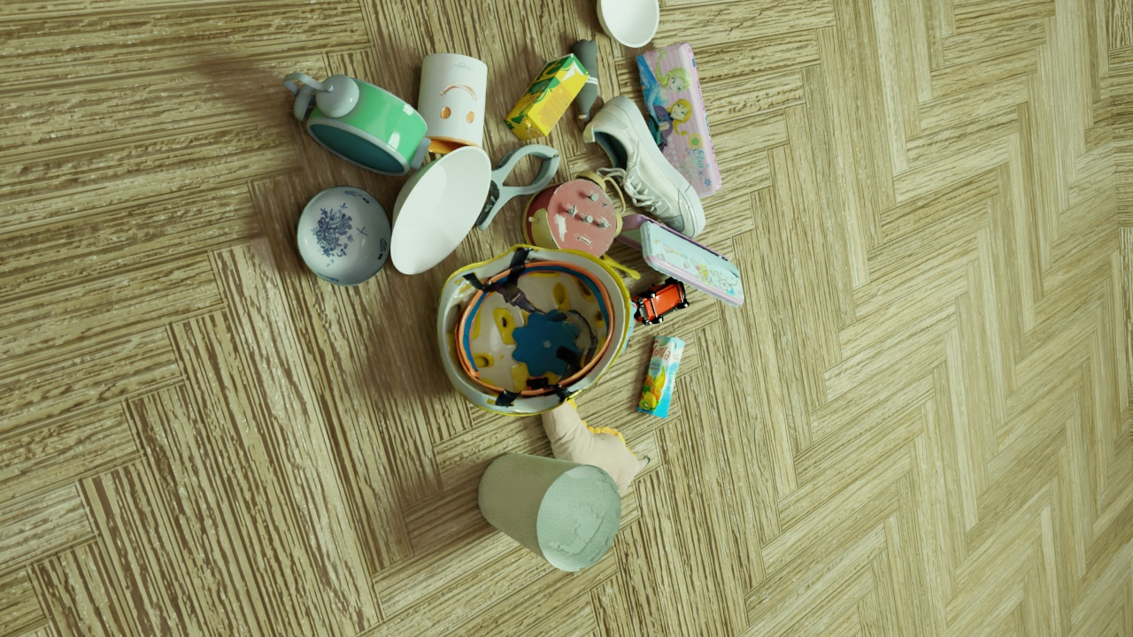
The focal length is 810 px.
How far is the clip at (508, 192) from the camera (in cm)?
108.8
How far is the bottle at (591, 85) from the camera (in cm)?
114.4
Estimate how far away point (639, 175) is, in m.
1.147
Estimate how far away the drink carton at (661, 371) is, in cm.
126.1
